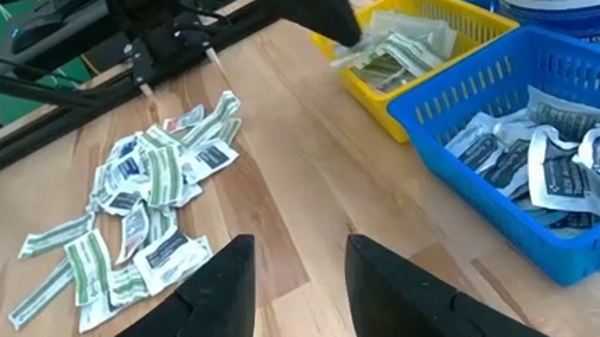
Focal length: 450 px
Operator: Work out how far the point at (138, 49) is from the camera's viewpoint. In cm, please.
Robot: 70.7 cm
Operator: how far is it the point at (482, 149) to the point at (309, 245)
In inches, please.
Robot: 5.1 in
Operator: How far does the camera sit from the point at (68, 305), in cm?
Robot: 35.7 cm
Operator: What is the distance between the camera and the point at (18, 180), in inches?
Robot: 22.9 in
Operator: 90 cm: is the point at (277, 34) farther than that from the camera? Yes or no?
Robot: No
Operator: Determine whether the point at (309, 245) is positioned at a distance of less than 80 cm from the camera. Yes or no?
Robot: Yes
